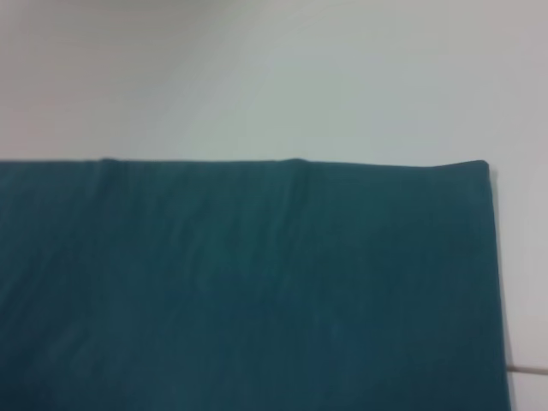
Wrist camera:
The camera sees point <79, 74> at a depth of 68.3 cm.
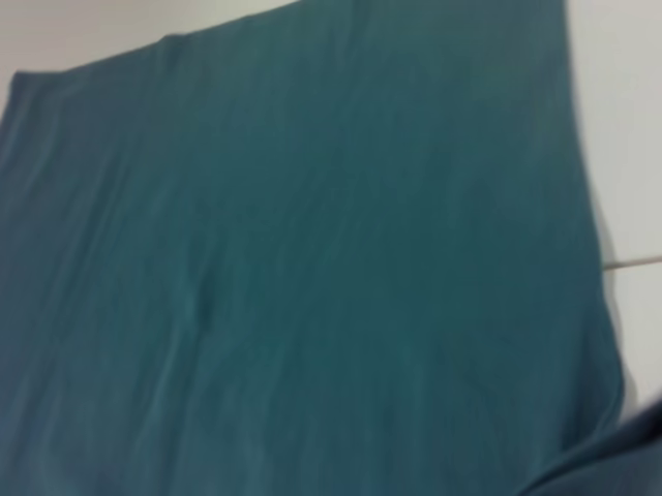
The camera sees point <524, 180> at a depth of 37.1 cm.
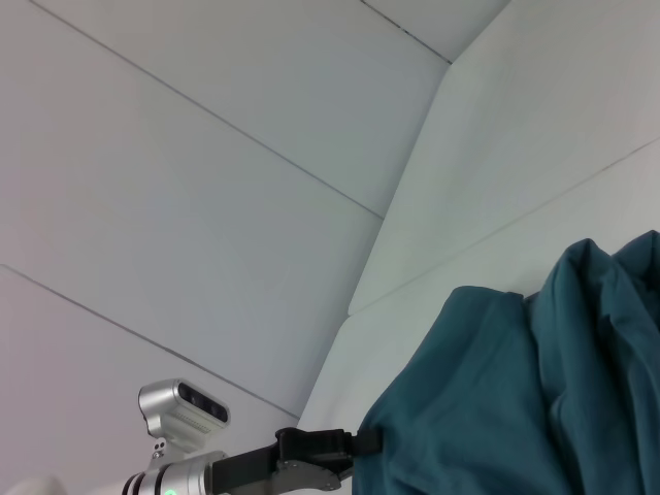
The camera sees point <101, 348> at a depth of 94.1 cm.
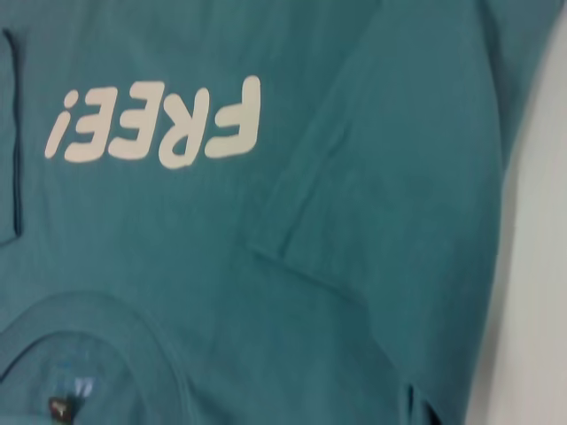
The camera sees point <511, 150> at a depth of 23.3 cm.
